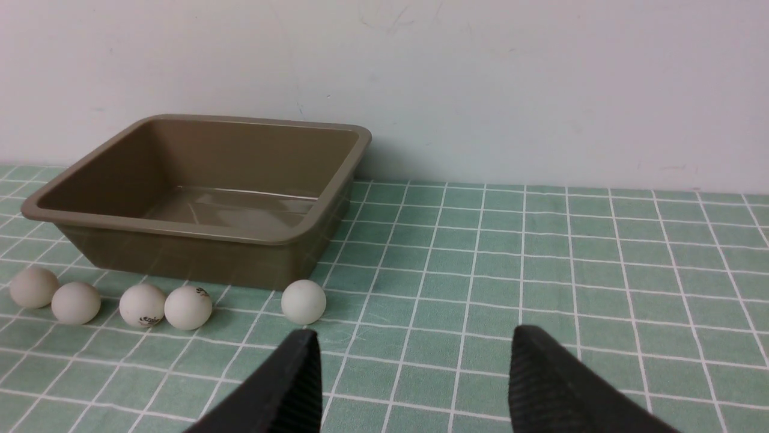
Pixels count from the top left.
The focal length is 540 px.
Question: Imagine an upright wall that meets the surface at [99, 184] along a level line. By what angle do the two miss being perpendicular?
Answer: Roughly 83 deg.

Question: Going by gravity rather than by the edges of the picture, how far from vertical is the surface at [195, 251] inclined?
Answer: Roughly 14 deg.

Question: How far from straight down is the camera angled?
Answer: Roughly 56 deg.

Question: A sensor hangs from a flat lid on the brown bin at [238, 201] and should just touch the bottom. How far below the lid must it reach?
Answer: Roughly 9.1cm.

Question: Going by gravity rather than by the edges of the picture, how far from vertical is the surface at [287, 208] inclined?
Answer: Roughly 90 deg.

